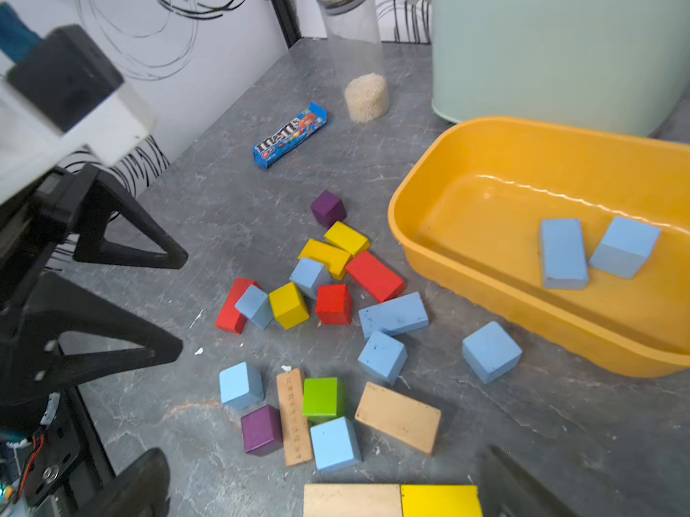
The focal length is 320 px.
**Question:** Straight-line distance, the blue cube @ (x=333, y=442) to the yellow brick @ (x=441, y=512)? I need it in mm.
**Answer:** 84

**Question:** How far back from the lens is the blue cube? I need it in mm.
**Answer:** 246

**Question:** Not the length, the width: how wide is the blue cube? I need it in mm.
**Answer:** 35

